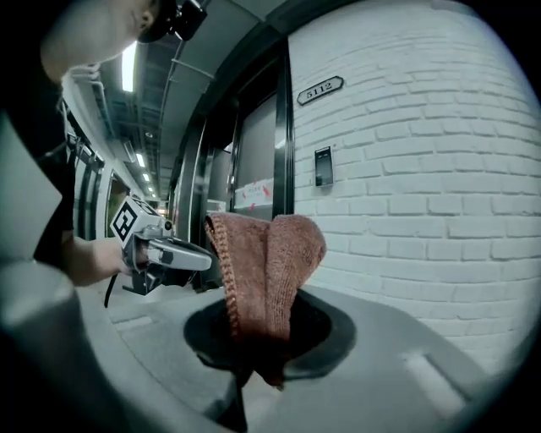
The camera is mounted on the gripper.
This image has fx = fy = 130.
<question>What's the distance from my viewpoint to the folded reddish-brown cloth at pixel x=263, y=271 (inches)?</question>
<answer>Along the camera's viewing axis, the folded reddish-brown cloth at pixel x=263, y=271 is 2.9 inches out.</answer>
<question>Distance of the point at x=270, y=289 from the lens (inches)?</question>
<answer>The camera is separated from the point at x=270, y=289 by 2.7 inches.</answer>
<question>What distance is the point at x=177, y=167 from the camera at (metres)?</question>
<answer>From the lens, the point at x=177, y=167 is about 3.847 metres away.</answer>
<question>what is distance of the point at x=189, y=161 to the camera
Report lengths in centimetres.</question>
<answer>The point at x=189, y=161 lies at roughly 212.0 centimetres from the camera.</answer>
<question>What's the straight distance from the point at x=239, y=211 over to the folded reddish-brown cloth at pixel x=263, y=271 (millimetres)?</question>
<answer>Taking depth into account, the point at x=239, y=211 and the folded reddish-brown cloth at pixel x=263, y=271 are 1226 millimetres apart.</answer>
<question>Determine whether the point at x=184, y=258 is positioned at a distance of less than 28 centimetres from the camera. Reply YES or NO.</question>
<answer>YES.</answer>
